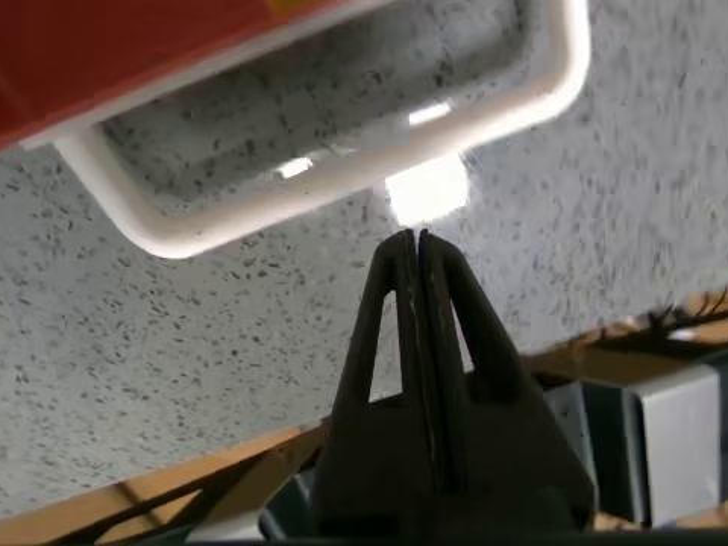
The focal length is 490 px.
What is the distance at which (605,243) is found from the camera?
0.213 meters

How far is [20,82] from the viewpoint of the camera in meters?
0.153

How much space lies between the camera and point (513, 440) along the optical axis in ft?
0.228

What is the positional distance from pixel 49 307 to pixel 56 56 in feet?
0.317

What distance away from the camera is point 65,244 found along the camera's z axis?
0.184 metres

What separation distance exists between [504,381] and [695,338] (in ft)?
1.042

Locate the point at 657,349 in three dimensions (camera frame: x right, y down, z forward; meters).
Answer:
(0.200, 0.052, 0.327)

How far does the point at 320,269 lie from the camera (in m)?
0.202

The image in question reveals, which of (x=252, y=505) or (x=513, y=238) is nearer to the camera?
(x=513, y=238)

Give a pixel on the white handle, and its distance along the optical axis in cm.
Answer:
(188,226), 15.3 cm

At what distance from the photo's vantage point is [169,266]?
0.193 metres

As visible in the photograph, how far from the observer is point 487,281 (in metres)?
0.215

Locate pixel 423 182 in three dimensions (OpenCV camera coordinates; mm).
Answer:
(23, -35, 188)

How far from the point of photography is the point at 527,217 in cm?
20.1

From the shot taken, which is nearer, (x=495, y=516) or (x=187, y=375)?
(x=495, y=516)

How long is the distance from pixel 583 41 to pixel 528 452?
119 mm

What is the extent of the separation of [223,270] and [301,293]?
33mm

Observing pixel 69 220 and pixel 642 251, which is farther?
pixel 642 251
